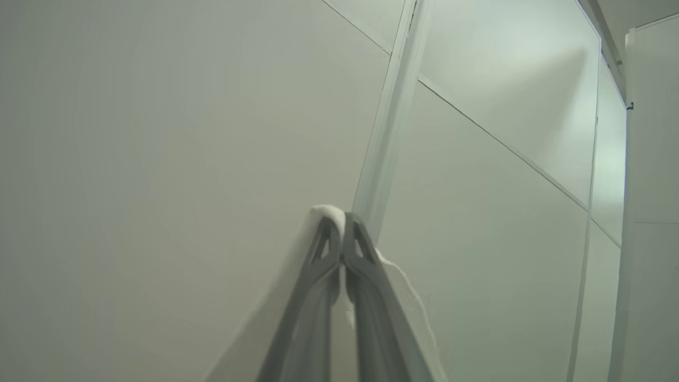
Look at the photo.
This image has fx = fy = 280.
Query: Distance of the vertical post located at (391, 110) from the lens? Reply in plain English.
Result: 51.5 cm from the camera.
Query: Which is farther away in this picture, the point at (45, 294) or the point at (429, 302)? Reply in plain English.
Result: Farther: the point at (429, 302)
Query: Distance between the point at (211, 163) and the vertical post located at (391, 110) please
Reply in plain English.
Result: They're about 32.5 cm apart.
